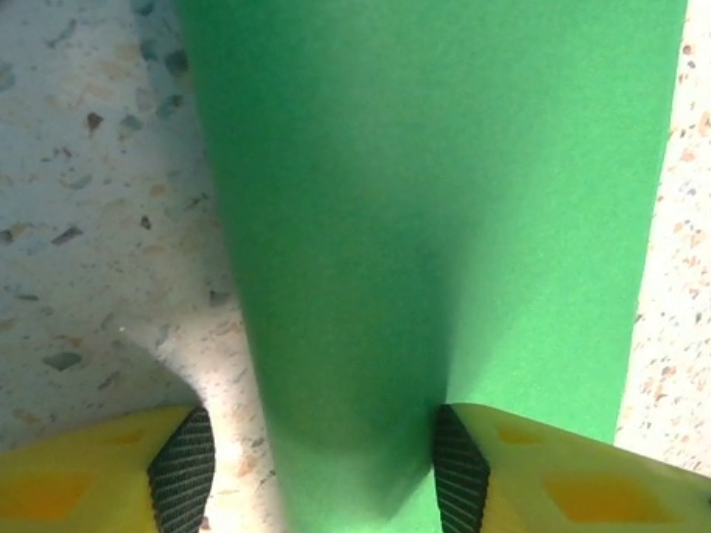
For alignment with the green sheet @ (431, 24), what lateral step should the arm take in centimeters?
1.4 centimetres to the right

In the approach direction, what's the distance between the fingertips and the green sheet in centimeters?
1.2 centimetres

Based on the wrist camera, what up or down move of the end effector aligns it with the green sheet?
a) 5.9 centimetres up b) 5.9 centimetres down
a)

